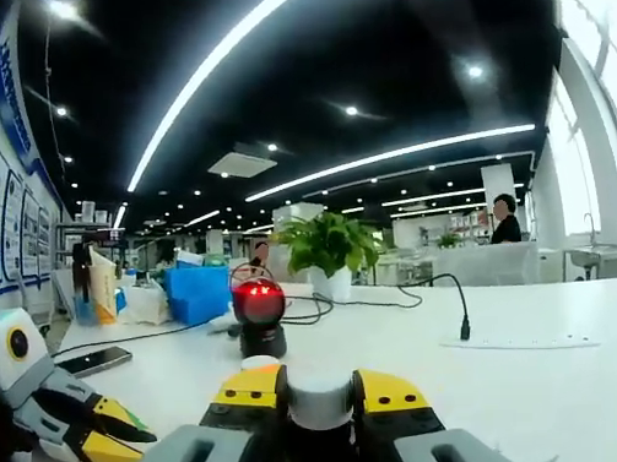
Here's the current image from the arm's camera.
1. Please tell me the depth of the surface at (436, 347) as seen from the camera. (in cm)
36.2 centimetres.
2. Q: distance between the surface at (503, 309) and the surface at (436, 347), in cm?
27.3 centimetres.
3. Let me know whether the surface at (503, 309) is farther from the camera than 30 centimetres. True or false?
True.
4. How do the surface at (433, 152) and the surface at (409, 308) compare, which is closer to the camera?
The surface at (409, 308).
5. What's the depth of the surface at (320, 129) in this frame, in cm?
358.1 centimetres.
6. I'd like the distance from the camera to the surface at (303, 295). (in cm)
102.7 centimetres.
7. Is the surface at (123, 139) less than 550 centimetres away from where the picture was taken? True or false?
True.
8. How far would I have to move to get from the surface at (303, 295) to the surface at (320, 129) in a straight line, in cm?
310.1 centimetres.
